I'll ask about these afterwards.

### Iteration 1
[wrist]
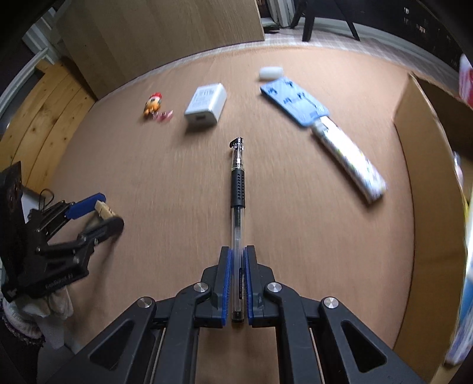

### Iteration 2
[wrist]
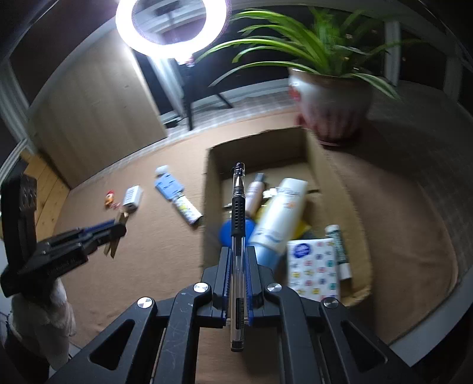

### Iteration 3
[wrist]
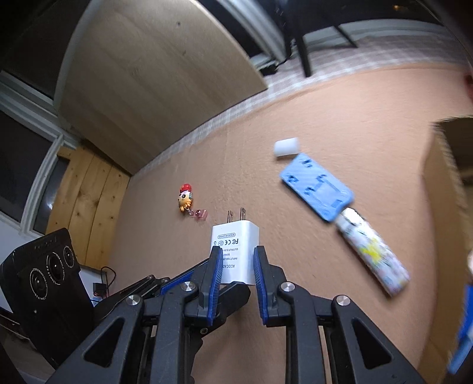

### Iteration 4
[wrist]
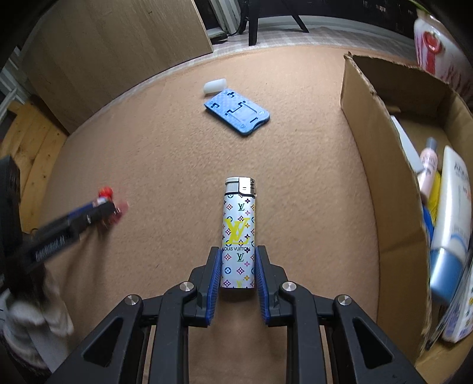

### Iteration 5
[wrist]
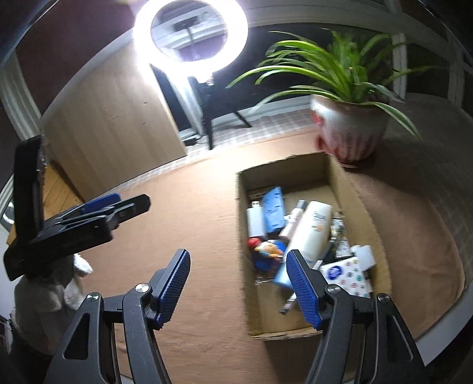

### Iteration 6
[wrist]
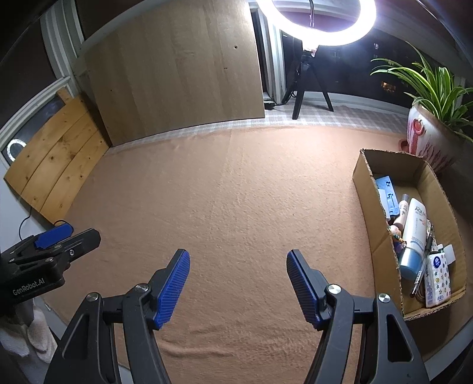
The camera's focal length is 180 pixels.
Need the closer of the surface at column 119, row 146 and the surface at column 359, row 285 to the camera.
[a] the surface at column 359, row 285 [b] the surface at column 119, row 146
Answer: a
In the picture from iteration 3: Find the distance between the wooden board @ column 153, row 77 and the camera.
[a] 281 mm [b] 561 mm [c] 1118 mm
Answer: a
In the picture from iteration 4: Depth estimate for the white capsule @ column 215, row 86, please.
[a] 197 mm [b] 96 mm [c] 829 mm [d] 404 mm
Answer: a
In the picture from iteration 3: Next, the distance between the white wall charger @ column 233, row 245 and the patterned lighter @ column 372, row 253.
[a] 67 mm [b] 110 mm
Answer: b
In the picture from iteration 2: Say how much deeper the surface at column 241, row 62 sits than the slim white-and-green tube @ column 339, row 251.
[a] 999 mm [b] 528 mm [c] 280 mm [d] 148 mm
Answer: c
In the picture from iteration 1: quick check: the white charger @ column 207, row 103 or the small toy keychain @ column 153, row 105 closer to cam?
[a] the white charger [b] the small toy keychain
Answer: a
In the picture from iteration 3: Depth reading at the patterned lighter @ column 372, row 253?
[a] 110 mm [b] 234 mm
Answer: a
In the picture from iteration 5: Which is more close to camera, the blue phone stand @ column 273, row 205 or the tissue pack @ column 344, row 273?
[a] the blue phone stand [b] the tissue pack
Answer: b
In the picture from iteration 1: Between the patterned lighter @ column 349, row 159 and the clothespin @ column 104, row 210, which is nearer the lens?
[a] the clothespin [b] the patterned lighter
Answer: b
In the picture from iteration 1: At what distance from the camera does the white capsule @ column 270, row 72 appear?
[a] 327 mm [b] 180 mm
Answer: b
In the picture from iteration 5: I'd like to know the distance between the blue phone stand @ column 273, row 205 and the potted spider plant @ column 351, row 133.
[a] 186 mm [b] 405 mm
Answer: a
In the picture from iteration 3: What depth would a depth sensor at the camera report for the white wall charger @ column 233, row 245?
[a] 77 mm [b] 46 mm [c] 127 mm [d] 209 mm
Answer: c
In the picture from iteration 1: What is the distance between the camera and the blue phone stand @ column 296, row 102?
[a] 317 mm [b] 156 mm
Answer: b
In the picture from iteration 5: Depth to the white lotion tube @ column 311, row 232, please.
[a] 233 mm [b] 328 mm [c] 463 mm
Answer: a
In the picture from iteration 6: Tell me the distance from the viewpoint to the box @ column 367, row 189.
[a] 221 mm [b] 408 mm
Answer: a
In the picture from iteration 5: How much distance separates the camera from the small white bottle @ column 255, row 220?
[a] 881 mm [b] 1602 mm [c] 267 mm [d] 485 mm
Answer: c
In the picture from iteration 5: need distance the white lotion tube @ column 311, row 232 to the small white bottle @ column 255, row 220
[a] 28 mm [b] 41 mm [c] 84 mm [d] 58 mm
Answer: c
